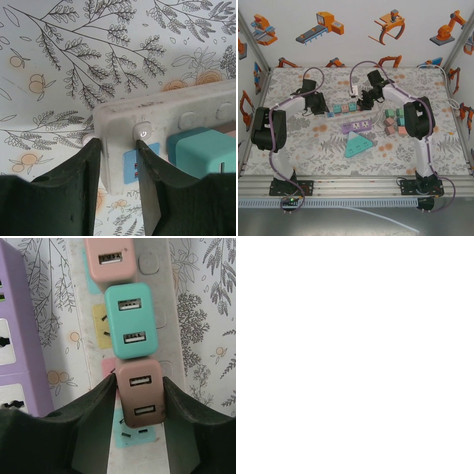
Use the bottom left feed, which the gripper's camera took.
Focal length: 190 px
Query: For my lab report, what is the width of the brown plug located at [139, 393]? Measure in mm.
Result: around 26 mm
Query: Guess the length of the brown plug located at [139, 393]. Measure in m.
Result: around 0.040 m
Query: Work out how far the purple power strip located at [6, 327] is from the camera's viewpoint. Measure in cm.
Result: around 14.1 cm
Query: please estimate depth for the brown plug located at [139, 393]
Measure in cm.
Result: around 11.1 cm
